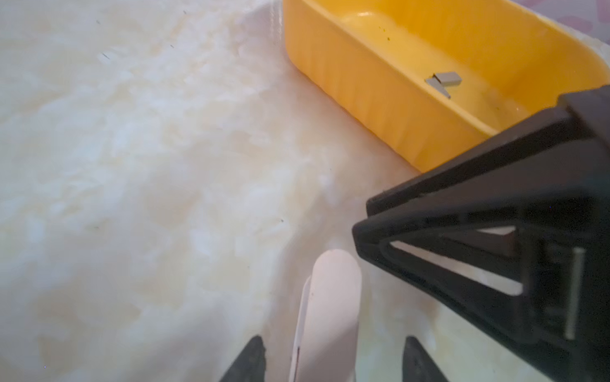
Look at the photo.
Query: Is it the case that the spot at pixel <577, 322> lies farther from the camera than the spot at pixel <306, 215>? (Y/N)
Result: N
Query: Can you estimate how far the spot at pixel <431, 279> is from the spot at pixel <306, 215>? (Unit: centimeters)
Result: 9.0
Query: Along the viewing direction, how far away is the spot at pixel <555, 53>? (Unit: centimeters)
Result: 20.0
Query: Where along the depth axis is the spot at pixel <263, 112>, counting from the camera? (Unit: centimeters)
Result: 22.0
